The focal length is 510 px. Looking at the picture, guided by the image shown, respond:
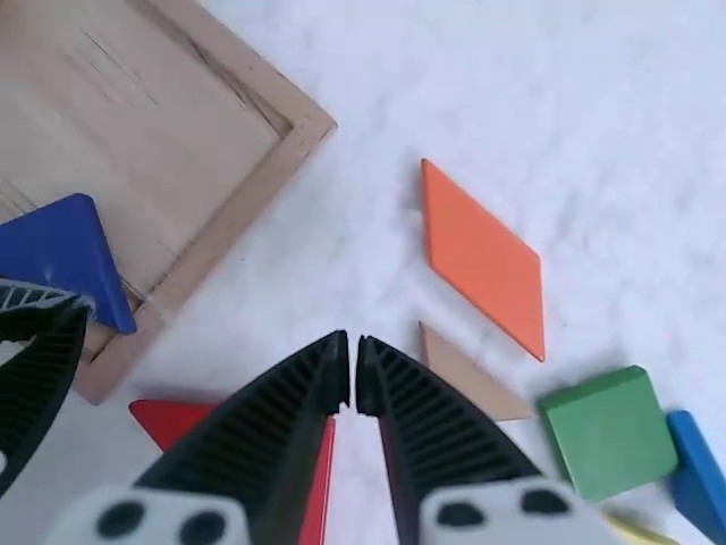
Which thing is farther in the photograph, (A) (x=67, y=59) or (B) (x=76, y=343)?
(A) (x=67, y=59)

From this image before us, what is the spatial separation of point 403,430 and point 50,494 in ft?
0.488

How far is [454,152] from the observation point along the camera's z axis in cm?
16.9

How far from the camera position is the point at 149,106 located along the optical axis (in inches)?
6.61

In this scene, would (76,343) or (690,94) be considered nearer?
(76,343)

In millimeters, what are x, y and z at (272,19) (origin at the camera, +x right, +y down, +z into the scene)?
(-33, -82, 167)

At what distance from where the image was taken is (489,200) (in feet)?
0.558

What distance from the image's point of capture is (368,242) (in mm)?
171

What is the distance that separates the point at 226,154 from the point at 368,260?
0.191 feet

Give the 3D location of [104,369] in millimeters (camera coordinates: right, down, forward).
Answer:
(-89, 32, 171)

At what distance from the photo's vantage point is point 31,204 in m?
0.169

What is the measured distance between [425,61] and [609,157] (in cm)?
6.8

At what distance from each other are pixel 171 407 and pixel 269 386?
3.11 inches

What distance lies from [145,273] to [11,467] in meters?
0.072

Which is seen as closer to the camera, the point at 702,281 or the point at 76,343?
the point at 76,343

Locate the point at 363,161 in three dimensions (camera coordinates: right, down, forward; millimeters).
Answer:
(-3, -37, 169)

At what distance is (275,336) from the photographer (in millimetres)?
172

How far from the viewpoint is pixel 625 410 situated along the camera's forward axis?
164 mm

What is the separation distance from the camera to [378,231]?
170mm

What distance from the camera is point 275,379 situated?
0.356 feet

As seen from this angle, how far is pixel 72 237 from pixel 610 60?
182mm
